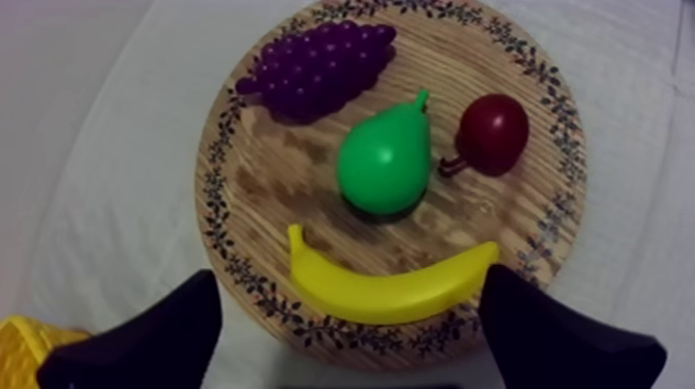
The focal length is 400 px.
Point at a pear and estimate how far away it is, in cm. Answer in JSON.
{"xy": [382, 169], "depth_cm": 25.5}
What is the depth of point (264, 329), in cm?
31.6
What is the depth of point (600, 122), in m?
0.279
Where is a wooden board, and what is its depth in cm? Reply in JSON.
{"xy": [469, 57], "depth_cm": 31.4}
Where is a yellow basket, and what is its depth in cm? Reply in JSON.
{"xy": [30, 338], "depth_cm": 24.7}
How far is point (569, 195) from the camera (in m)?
0.265
